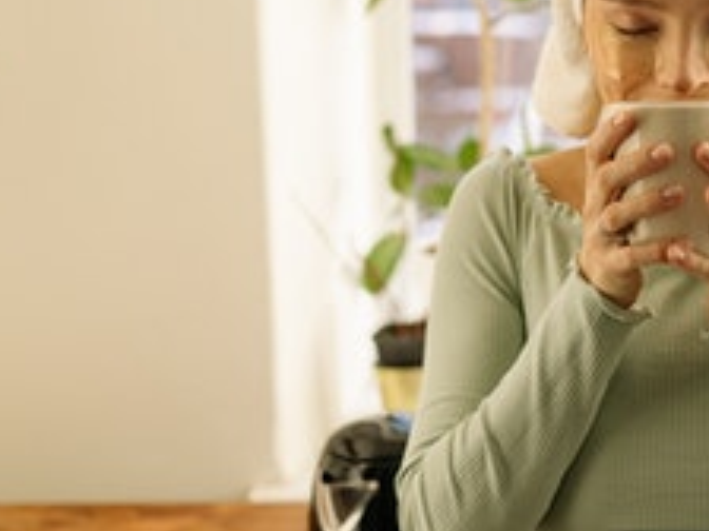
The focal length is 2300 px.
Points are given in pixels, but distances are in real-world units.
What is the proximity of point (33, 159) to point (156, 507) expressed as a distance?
14.5 inches

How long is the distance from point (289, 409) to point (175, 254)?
20 centimetres

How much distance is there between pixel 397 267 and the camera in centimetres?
265

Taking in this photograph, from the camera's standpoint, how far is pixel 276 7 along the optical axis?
2335mm

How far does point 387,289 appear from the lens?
9.04 feet

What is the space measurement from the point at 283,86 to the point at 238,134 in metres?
0.09

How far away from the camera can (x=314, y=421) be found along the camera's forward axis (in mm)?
2515

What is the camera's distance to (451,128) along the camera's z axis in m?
2.80

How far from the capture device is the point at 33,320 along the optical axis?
238cm

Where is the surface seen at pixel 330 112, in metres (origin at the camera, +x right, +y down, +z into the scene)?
(-0.03, -0.17, 2.57)

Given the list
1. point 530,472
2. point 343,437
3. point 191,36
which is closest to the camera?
point 530,472

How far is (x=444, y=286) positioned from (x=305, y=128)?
3.48ft

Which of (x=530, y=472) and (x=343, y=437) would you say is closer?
(x=530, y=472)

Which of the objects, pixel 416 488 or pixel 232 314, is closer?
pixel 416 488

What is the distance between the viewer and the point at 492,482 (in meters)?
1.30

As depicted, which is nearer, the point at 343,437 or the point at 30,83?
the point at 343,437

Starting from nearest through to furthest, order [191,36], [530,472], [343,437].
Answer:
[530,472], [343,437], [191,36]

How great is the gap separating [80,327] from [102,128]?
0.21 metres

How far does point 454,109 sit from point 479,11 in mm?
214

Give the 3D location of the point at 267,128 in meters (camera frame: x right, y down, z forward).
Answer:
(-0.09, -0.14, 2.31)

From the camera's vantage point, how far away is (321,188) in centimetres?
253

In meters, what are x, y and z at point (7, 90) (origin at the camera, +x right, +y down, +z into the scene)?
(-0.34, -0.18, 2.33)

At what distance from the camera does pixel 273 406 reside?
7.77ft
